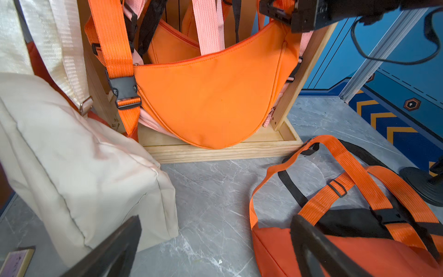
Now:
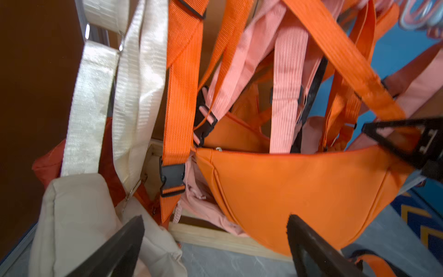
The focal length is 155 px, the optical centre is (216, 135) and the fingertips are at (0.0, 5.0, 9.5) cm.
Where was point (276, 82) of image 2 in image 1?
out of view
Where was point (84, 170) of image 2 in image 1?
[16, 71]
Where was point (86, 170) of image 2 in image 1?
[18, 71]
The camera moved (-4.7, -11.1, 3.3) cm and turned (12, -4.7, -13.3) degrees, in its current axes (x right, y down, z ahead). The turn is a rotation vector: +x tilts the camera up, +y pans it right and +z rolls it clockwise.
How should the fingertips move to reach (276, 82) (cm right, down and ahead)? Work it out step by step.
Match in image 1: out of view, so can't triangulate
Estimated depth ≈ 22.4 cm
Right of the camera ≈ 8.6 cm
Down from the camera ≈ -7.2 cm
Offset = (right, down, depth) - fingertips = (8.6, -7.2, 22.4) - (0.0, 5.0, 9.5) = (8.6, -12.2, 12.9) cm
Is that point where the fingertips would close? no
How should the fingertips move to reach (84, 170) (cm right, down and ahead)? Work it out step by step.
Match in image 1: (16, 71)
Lens distortion: small
Without the rotation = (16, 71) rotated by (-12, 4.7, 13.3) degrees = (73, 75)
Parallax in y = 75 - 170 = -95 px
Pixels from centre = 75 - 135 = -60 px
Depth = (focal length × move down - pixels from centre × move ahead) / parallax = (155 × (-11.1) - (-60) × 3.3) / (-95) = (-1720.5 - (-198)) / (-95) = -1522.5 / (-95) = 16.0 cm
Right of the camera ≈ -13.7 cm
Down from the camera ≈ 3.4 cm
Offset = (right, down, depth) - fingertips = (-13.7, 3.4, 16.0) - (0.0, 5.0, 9.5) = (-13.7, -1.6, 6.5) cm
Is that point where the fingertips would close? no
